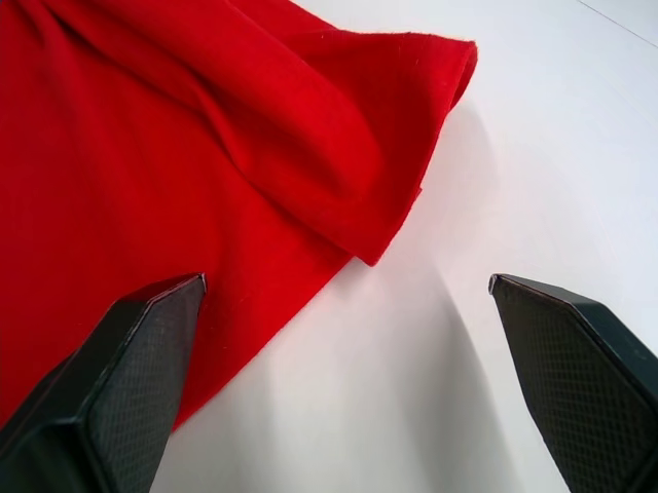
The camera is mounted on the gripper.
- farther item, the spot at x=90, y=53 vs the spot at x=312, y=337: The spot at x=90, y=53.
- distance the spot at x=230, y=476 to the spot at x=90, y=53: 13.4 cm.
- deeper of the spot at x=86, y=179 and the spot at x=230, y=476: The spot at x=86, y=179.
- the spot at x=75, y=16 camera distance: 12.8 cm.
